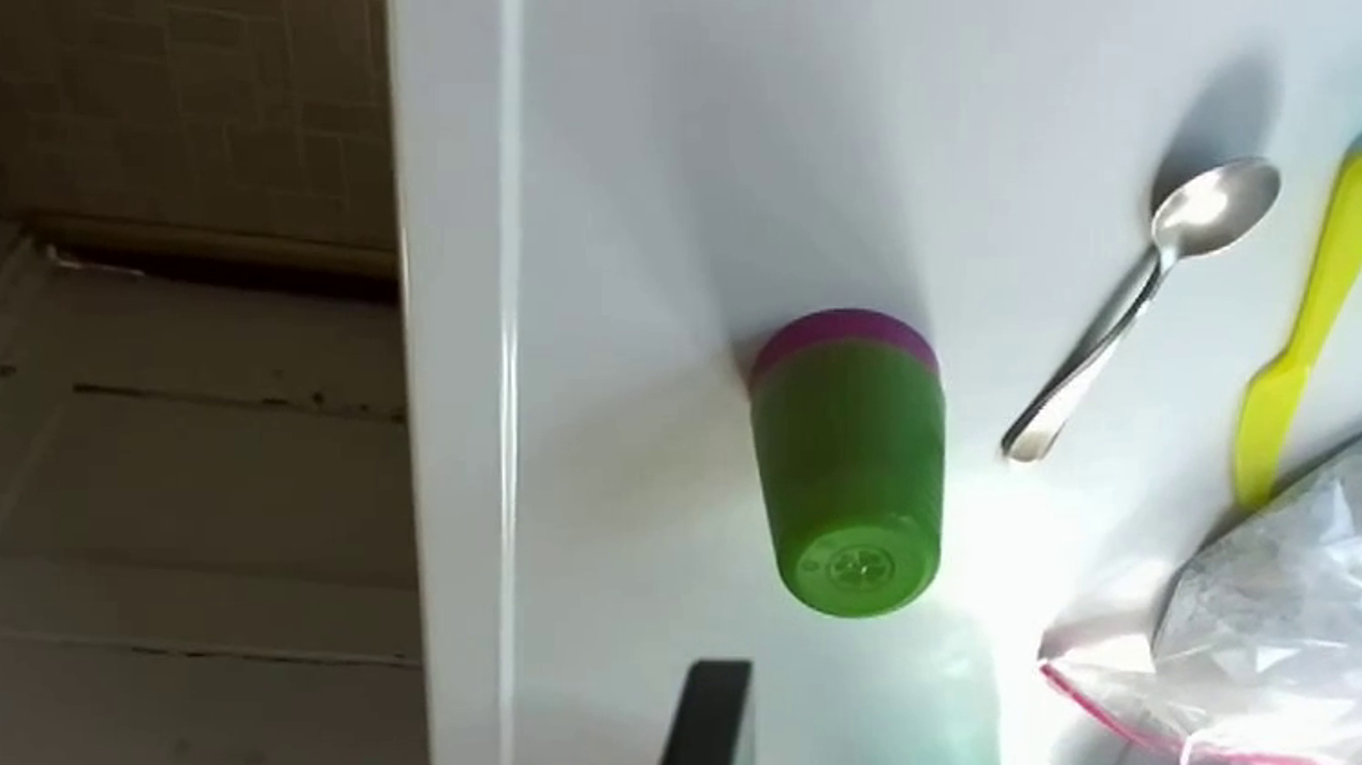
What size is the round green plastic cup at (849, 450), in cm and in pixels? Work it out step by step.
Real size ≈ 11.7 cm
Opposite edges: (838, 310), (864, 617)
Size in pixels = sqrt((864 - 838)^2 + (617 - 310)^2) = 308 px
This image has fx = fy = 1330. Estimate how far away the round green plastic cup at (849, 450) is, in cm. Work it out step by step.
Distance from the camera = focal length * real size / size in pixels = 1330 * 11.7 / 308 = 50.5 cm
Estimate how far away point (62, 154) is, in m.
1.43
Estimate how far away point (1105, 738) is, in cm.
71.6
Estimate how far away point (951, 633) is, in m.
0.64
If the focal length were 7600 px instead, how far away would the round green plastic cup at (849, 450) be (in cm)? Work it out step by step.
Distance from the camera = focal length * real size / size in pixels = 7600 * 11.7 / 308 = 288.7 cm
